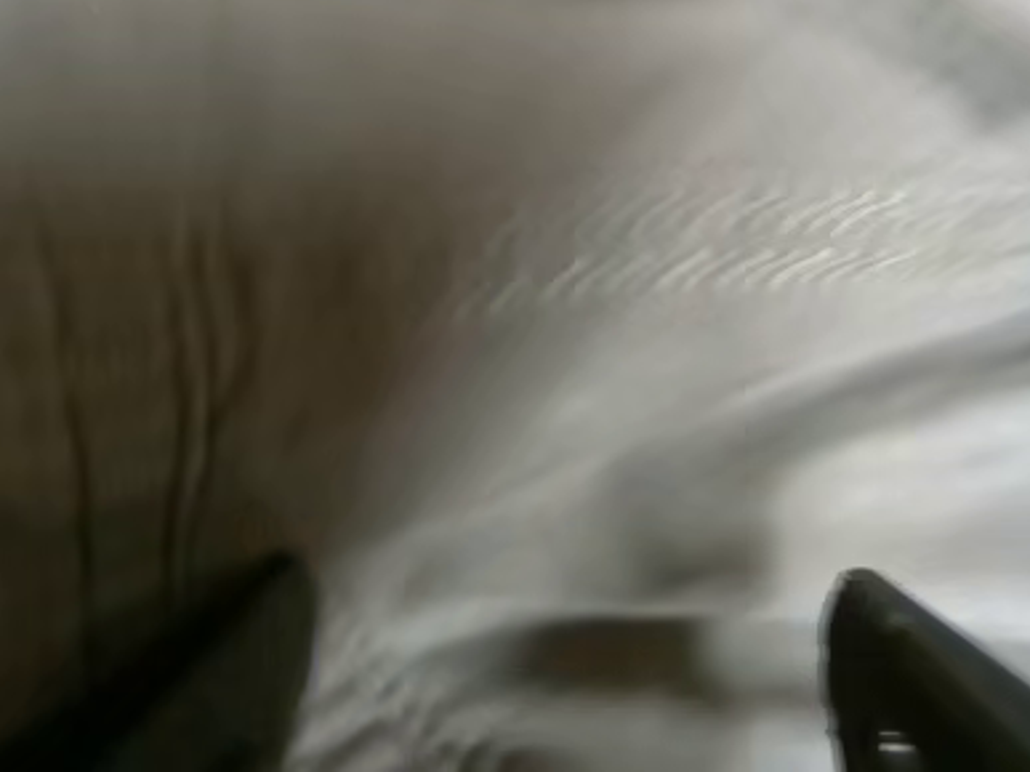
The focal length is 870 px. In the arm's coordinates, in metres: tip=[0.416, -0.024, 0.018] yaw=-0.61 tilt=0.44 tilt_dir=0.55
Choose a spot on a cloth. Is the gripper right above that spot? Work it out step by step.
Cloth: pixel (608, 216)
Where the gripper would land: (538, 526)
Offset right in the image ≈ 0.009 m
Offset up in the image ≈ 0.043 m
Image right, in the arm's axes = (cos(yaw), sin(yaw)) = (cos(-0.61), sin(-0.61)) = (0.820, -0.573)
Image up, in the arm's axes = (-sin(yaw), cos(yaw)) = (0.573, 0.820)
Move = offset right * image right + offset up * image up = 0.009 * (0.820, -0.573) + 0.043 * (0.573, 0.820) = (0.032, 0.030) m
Goal = tip + move = (0.416, -0.024) + (0.032, 0.030) = (0.448, 0.006) m
Distance to move = sqrt(0.032^2 + 0.030^2) = 0.044 m
Lined up (within 0.02 m)? 0.044 >= 0.02, so no
